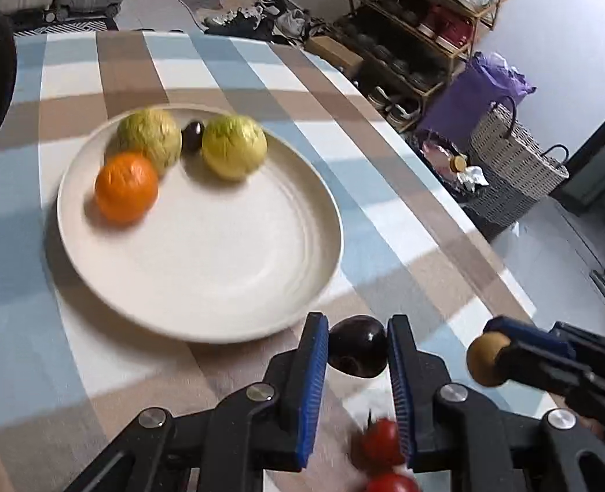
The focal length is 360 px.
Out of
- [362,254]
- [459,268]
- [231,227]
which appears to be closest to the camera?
[231,227]

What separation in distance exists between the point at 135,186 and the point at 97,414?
14.3 cm

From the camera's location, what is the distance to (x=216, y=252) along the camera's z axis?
0.258m

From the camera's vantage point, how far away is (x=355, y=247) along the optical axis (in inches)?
12.84

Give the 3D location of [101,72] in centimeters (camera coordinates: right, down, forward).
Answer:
(-24.0, -19.2, 32.7)

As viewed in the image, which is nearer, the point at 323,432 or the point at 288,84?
the point at 323,432

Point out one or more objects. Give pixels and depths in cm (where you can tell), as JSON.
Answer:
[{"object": "dark plum", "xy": [358, 346], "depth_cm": 10.9}, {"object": "small dark fruit", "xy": [191, 136], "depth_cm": 28.9}, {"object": "checked tablecloth", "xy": [19, 229]}, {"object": "cream plate", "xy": [228, 287], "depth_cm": 24.5}]

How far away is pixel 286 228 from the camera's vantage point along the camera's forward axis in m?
0.298

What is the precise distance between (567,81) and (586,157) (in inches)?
35.58

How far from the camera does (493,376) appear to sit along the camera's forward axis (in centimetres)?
14.7

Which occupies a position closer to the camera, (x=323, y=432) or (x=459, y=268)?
(x=323, y=432)

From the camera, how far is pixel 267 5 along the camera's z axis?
206.4 centimetres

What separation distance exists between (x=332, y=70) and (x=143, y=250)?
48.5 centimetres

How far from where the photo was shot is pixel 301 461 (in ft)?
0.222

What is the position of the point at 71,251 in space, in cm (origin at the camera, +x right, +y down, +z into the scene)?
(-14.0, 0.5, 18.2)

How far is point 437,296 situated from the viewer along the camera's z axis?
1.088 ft

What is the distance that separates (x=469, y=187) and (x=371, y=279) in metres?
0.809

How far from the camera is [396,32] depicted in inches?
62.76
